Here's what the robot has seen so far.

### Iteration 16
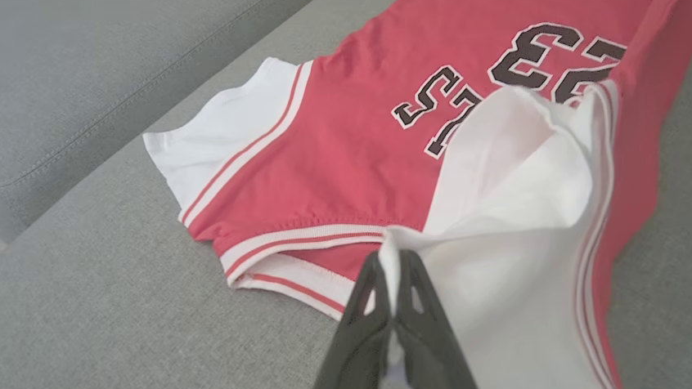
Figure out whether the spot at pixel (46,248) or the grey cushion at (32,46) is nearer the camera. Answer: spot at pixel (46,248)
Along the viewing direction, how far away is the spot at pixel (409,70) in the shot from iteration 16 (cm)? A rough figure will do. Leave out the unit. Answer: 30
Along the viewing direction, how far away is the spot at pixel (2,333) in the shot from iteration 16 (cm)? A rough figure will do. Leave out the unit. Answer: 27

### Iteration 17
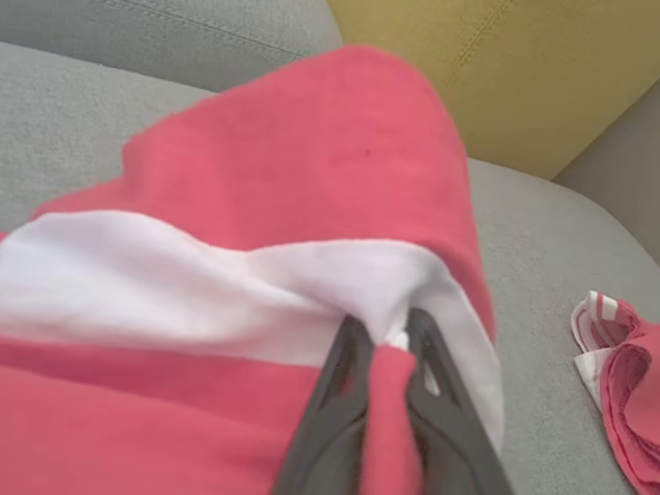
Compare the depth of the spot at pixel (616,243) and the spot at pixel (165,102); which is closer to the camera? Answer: spot at pixel (165,102)
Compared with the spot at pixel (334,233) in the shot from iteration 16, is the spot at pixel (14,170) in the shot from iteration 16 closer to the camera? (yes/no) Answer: no
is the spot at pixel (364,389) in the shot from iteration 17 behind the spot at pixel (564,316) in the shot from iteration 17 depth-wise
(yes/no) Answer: no

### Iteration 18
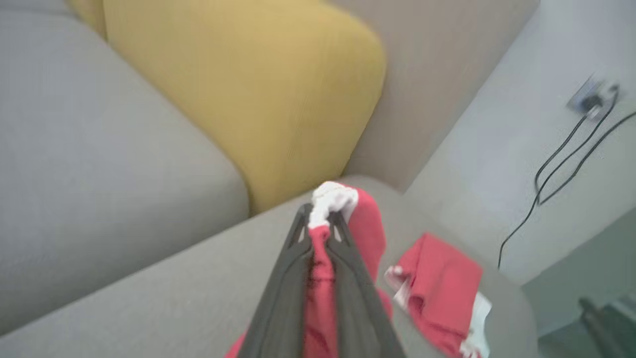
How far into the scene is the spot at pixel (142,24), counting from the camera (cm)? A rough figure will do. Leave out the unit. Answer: 73
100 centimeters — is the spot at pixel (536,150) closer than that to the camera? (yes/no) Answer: yes
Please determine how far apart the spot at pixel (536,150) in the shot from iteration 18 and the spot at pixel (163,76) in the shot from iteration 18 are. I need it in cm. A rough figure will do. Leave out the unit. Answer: 116
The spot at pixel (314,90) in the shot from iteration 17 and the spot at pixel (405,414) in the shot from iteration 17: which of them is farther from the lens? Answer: spot at pixel (314,90) in the shot from iteration 17
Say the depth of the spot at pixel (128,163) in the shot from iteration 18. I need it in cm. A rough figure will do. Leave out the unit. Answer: 42
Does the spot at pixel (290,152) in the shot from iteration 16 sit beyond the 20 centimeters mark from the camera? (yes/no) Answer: yes
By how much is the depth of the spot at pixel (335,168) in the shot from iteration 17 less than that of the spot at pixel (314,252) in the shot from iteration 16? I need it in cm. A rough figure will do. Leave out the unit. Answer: 11
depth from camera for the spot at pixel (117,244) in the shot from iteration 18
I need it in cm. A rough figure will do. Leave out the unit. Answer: 36
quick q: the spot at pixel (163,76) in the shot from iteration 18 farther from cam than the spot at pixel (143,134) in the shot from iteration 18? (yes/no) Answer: yes
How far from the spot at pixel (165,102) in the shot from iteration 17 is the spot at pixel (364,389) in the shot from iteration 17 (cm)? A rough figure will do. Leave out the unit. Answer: 28
